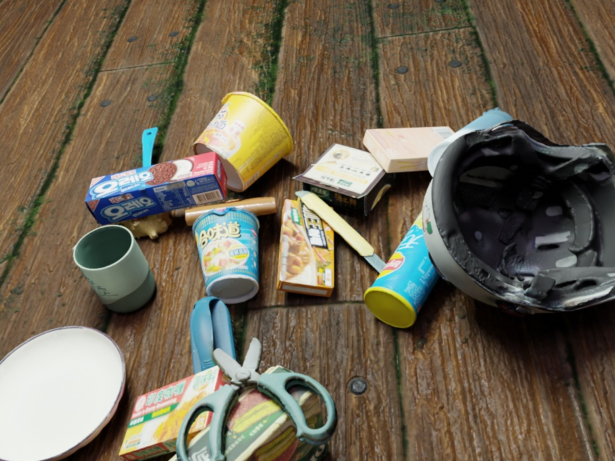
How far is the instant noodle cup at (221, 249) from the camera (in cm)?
86.5
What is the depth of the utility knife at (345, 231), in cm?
88.0
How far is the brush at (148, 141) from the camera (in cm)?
103.5
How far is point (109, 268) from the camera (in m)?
0.830
